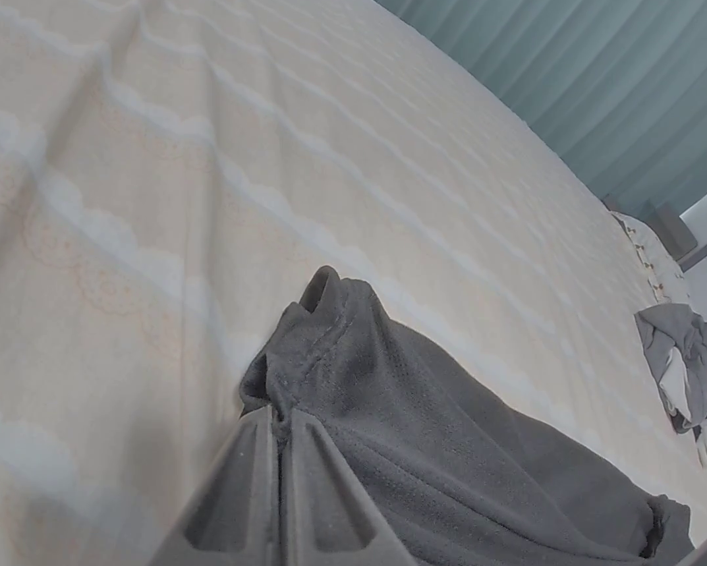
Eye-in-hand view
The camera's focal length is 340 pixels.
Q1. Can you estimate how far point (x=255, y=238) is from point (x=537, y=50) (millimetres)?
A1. 1586 millimetres

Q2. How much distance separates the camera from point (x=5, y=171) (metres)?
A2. 0.079 metres

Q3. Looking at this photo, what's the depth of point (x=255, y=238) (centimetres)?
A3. 15.3 centimetres

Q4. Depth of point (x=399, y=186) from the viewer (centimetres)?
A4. 26.2 centimetres

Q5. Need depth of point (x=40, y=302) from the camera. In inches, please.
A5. 3.2 inches

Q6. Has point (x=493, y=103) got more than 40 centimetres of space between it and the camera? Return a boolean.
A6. true

